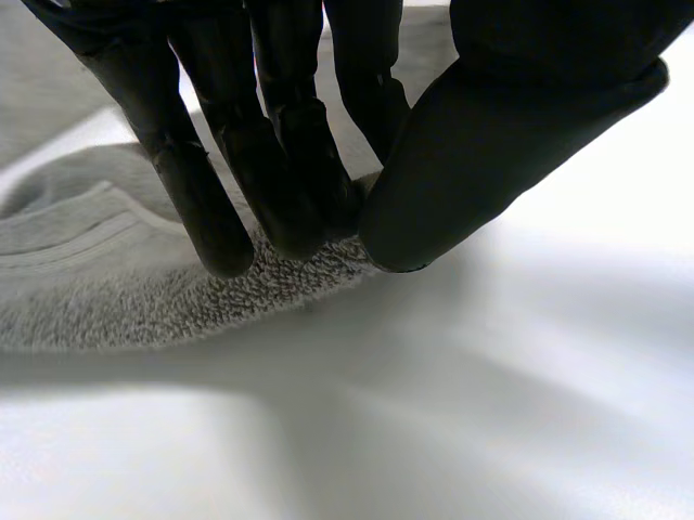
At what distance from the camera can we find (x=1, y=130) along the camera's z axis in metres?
0.62

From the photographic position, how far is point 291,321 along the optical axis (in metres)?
0.35

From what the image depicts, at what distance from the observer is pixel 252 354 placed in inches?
13.00

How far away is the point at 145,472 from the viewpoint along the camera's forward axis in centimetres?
27.7

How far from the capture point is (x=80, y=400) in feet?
1.04

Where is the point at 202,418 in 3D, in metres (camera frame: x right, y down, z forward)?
(-0.103, 0.110, 0.299)

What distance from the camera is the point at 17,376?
335 mm

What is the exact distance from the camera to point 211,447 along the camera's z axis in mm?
284

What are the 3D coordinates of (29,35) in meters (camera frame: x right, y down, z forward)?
(-0.465, -0.335, 0.618)

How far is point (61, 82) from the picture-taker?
0.66 meters

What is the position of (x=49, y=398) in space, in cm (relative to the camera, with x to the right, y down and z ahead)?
(-22.7, 10.2, 32.0)

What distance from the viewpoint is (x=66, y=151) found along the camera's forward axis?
62.1 cm
